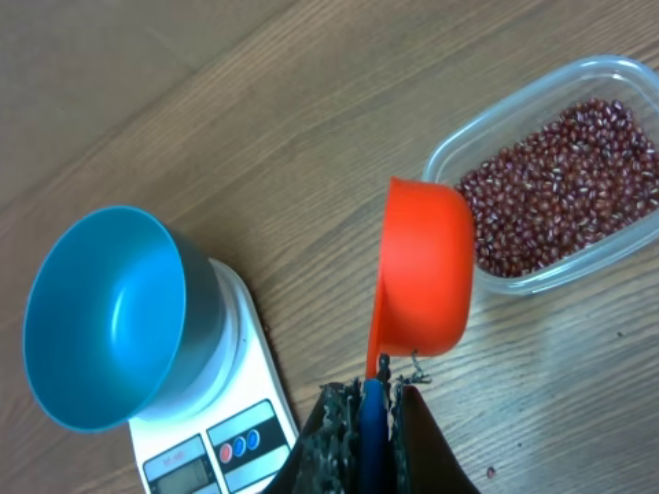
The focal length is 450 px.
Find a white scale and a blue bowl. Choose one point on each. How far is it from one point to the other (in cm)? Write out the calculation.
White scale: at (214, 437), depth ≈ 36.9 cm
Blue bowl: at (122, 328), depth ≈ 40.3 cm
Gap in the image plane ≈ 12.8 cm
Depth gap = 40.3 - 36.9 = 3.4 cm
Distance = sqrt(gap in the image plane^2 + depth gap^2) = sqrt(12.8^2 + 3.4^2) = 13.2 cm
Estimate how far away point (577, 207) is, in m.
0.282
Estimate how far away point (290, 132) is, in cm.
44.0
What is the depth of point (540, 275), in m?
0.258
